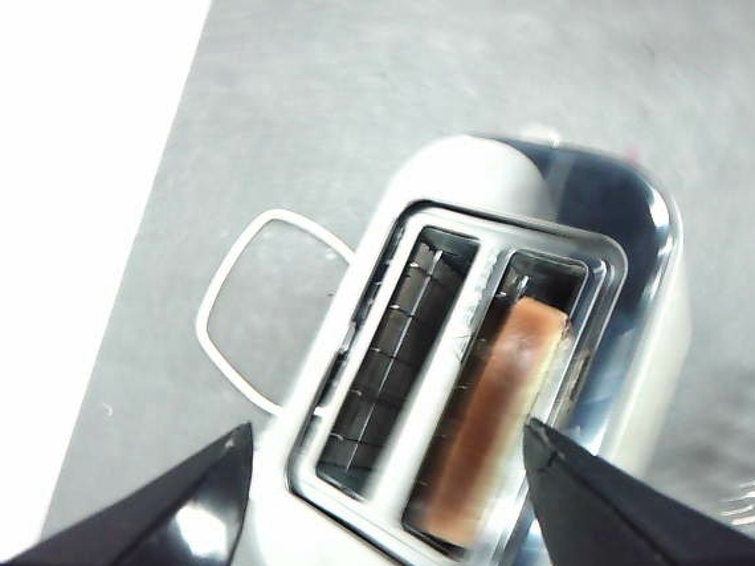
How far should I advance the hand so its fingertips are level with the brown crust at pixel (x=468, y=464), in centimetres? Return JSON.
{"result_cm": 10.7}
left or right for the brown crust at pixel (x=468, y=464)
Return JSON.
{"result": "right"}
